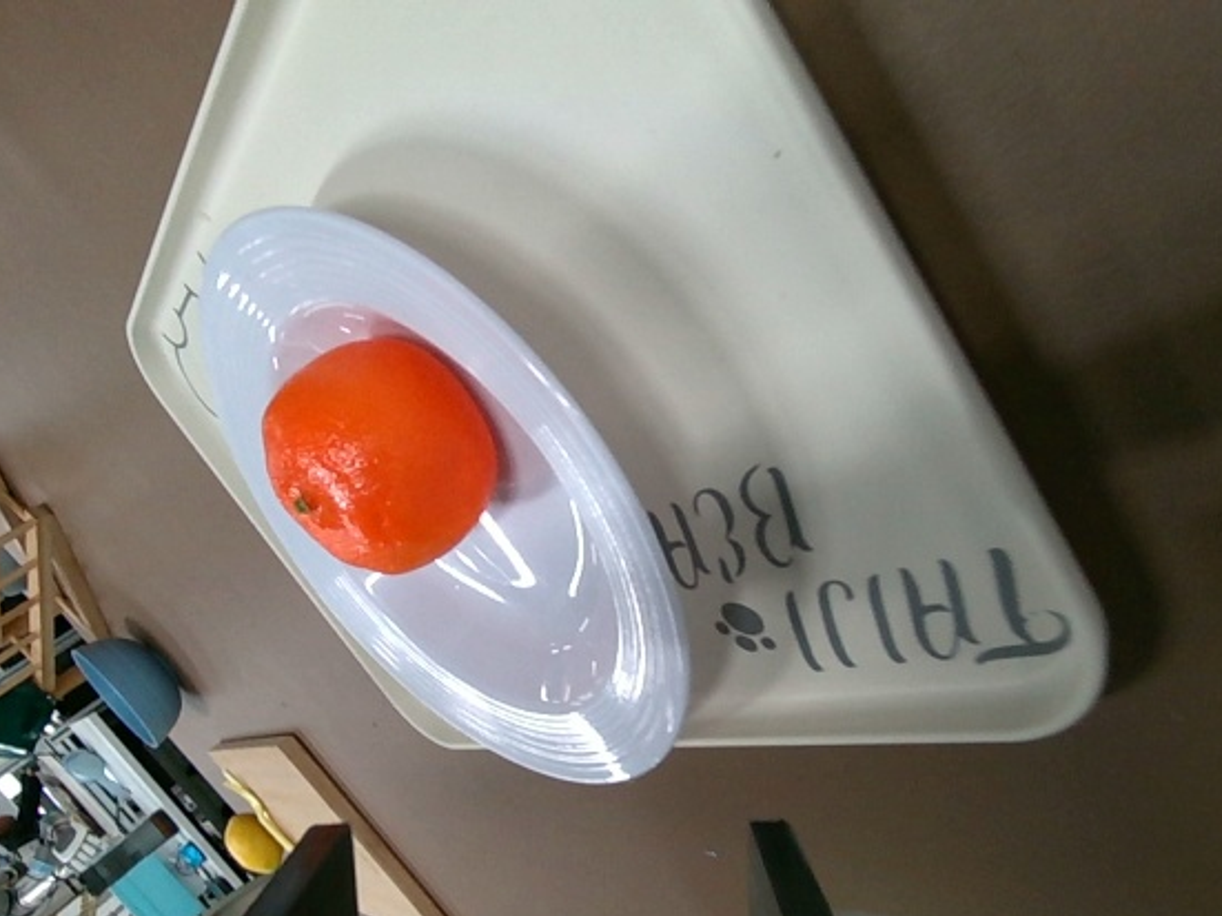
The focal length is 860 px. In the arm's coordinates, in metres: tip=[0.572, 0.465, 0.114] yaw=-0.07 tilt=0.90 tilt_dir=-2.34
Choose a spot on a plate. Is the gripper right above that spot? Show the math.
Plate: pixel (537, 637)
Going straight down, the gripper lands at: (824, 538)
Offset right in the picture ≈ -0.096 m
Offset up in the picture ≈ -0.101 m
Picture right, in the arm's axes = (cos(yaw), sin(yaw)) = (cos(-0.07), sin(-0.07)) = (0.998, -0.070)
Picture up, in the arm's axes = (-sin(yaw), cos(yaw)) = (0.070, 0.998)
Move = offset right × picture right + offset up × picture up = -0.096 × (0.998, -0.070) + (-0.101) × (0.070, 0.998) = (-0.103, -0.094) m
New position = tip + move = (0.572, 0.465) + (-0.103, -0.094) = (0.469, 0.371) m
Length of the move = √((-0.103)² + (-0.094)²) = 0.139 m
Lined up (within 0.02 m)? 0.139 ≥ 0.02, so no
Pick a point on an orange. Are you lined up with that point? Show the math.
Orange: pixel (378, 442)
Going straight down, the gripper lands at: (824, 538)
Offset right in the picture ≈ -0.120 m
Offset up in the picture ≈ 0.003 m
Picture right, in the arm's axes = (cos(yaw), sin(yaw)) = (cos(-0.07), sin(-0.07)) = (0.998, -0.070)
Picture up, in the arm's axes = (-sin(yaw), cos(yaw)) = (0.070, 0.998)
Move = offset right × picture right + offset up × picture up = -0.120 × (0.998, -0.070) + 0.003 × (0.070, 0.998) = (-0.120, 0.011) m
New position = tip + move = (0.572, 0.465) + (-0.120, 0.011) = (0.452, 0.476) m
Length of the move = √((-0.120)² + 0.011²) = 0.121 m
Lined up (within 0.02 m)? 0.121 ≥ 0.02, so no
